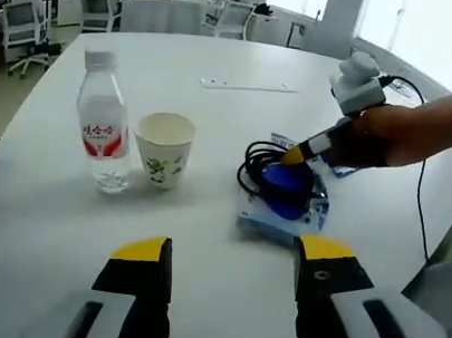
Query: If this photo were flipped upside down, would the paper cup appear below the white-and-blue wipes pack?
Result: yes
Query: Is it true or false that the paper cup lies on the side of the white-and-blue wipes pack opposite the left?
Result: false
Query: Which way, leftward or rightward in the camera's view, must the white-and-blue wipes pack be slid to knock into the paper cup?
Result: leftward
